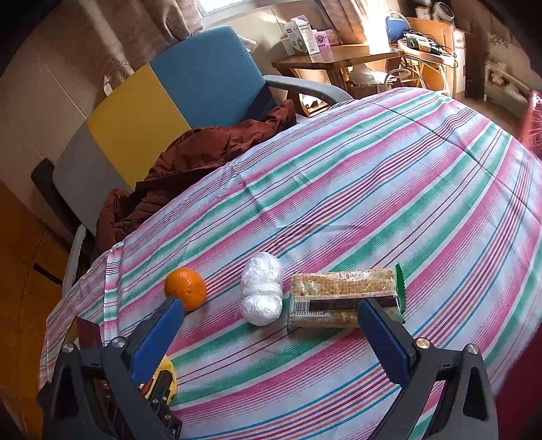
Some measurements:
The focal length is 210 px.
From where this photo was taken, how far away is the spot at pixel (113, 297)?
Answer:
0.307 m.
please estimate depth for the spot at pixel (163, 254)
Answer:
0.300 m.
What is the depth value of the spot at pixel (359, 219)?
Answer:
0.214 m.
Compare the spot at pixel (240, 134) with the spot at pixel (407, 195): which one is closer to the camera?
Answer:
The spot at pixel (407, 195).
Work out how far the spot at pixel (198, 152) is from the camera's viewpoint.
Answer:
0.440 m.
